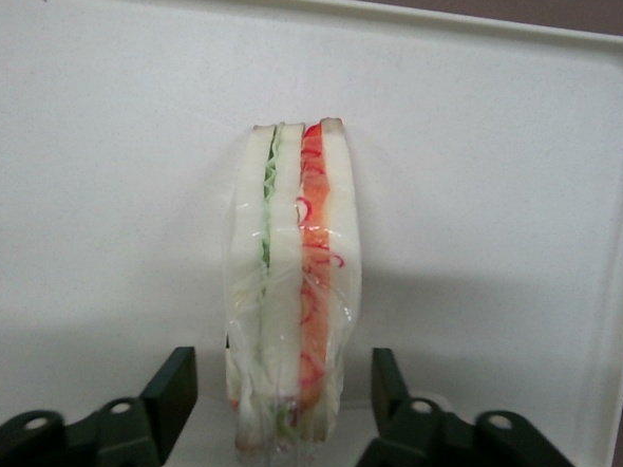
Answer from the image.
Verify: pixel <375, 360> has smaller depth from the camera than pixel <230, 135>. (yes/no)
Yes
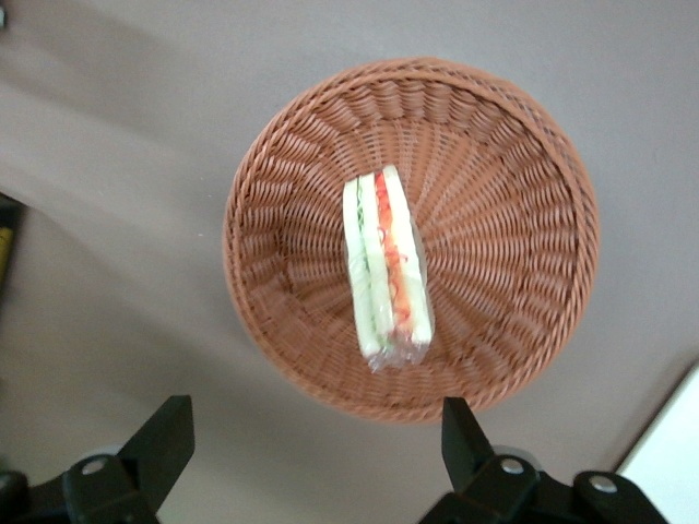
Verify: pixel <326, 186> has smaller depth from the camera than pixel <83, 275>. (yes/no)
Yes
